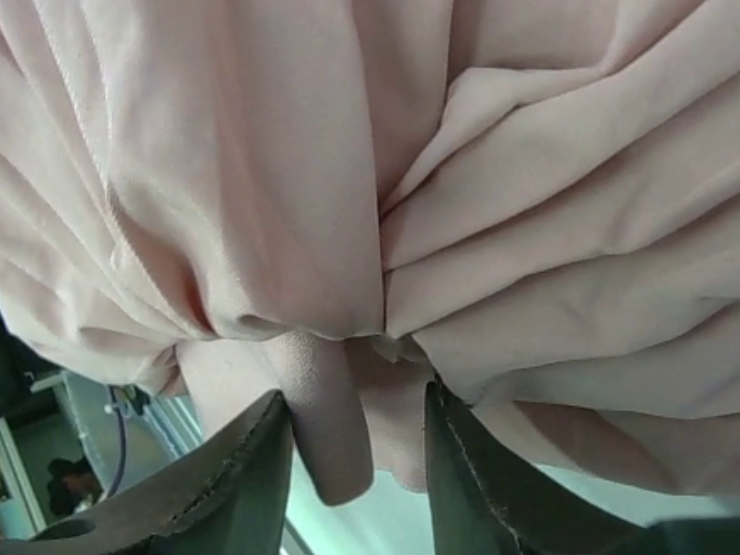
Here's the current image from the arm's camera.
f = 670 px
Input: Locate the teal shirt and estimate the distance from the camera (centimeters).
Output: This photo doesn't show any teal shirt.
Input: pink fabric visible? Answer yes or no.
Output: yes
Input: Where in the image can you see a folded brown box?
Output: There isn't a folded brown box in this view.
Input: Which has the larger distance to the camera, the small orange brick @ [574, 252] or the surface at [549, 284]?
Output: I can't tell, because I don't see any small orange brick.
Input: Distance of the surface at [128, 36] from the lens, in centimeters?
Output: 11.2 cm
